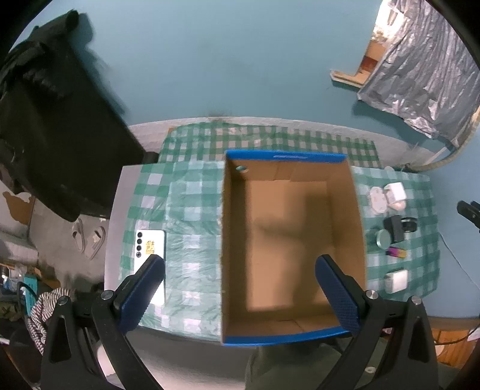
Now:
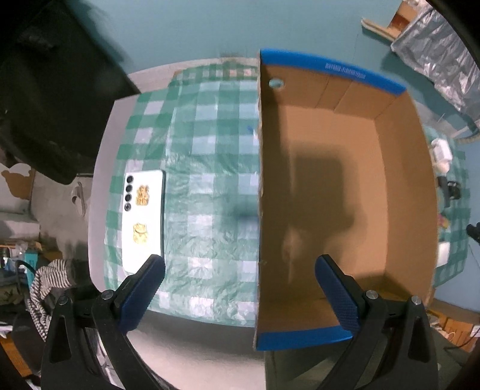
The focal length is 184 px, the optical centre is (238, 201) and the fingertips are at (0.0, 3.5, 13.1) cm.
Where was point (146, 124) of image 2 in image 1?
[149, 193]
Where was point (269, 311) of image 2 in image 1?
[234, 325]
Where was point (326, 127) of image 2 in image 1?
[282, 194]
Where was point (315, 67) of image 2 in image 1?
[266, 158]
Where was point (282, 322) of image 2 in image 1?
[243, 332]
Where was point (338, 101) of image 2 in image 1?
[290, 174]
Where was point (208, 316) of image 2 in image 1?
[197, 332]
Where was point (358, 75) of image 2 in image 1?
[301, 157]
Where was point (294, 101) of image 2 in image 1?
[256, 178]
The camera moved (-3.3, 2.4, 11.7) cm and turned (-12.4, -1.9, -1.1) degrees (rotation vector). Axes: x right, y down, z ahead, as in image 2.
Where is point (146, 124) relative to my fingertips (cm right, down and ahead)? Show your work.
Match in image 1: (149, 193)
Lens distortion: too large to triangulate
Depth by eye ≈ 26.8 cm
Right of the camera ≈ -15.9 cm
Down from the camera ≈ -13.3 cm
Offset = (right, down, depth) - fingertips = (-15.9, -13.3, 26.8) - (0.0, 3.5, 13.1) = (-15.9, -16.8, 13.7) cm
Between the fingers? no
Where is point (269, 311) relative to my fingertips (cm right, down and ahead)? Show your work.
Match in image 1: (234, 325)
Lens distortion: too large to triangulate
Depth by eye ≈ 18.9 cm
Right of the camera ≈ 3.6 cm
Down from the camera ≈ 13.0 cm
Offset = (right, down, depth) - fingertips = (3.6, 13.0, 18.9) - (0.0, 3.5, 13.1) = (3.6, 9.5, 5.8) cm
Between the fingers? no
